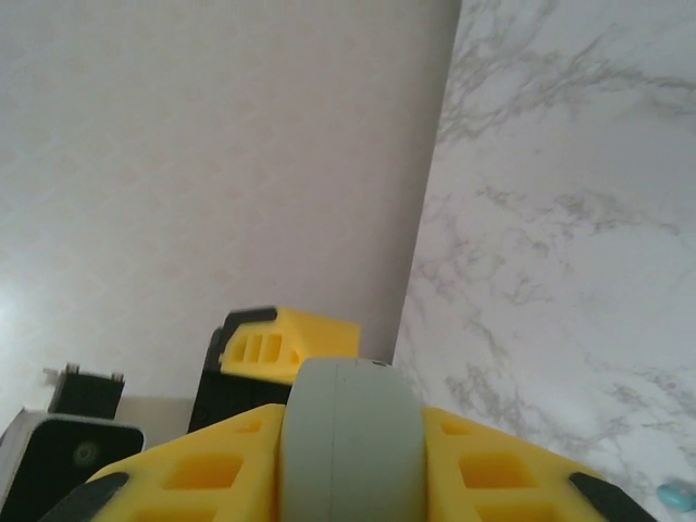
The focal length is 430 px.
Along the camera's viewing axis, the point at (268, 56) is 65.2 cm out.
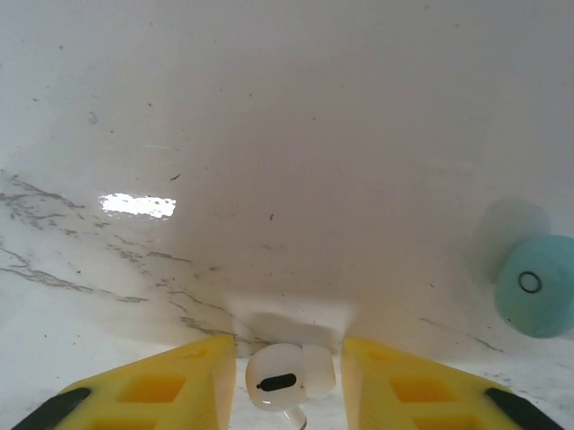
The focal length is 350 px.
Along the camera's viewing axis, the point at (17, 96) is 6.3 cm out.
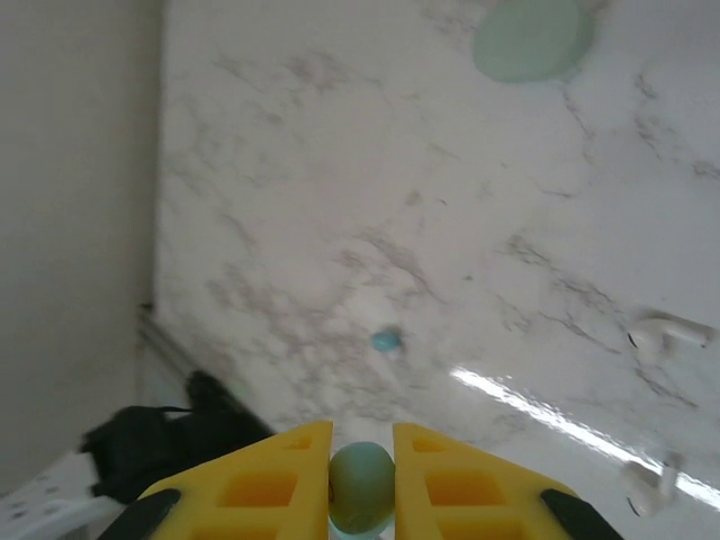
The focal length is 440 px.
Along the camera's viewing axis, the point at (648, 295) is 22.2 cm out.
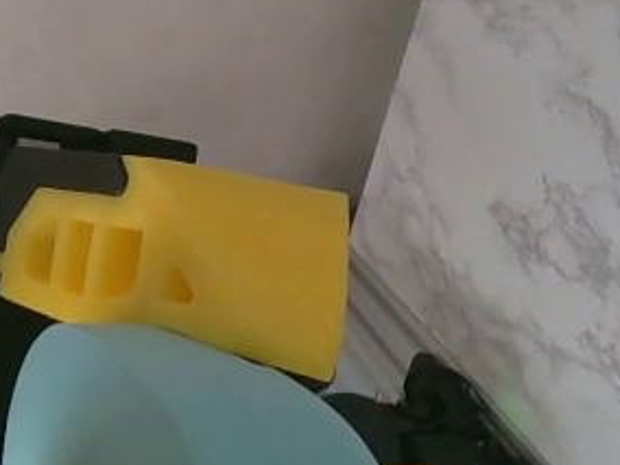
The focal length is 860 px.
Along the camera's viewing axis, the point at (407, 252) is 70.8 cm out.
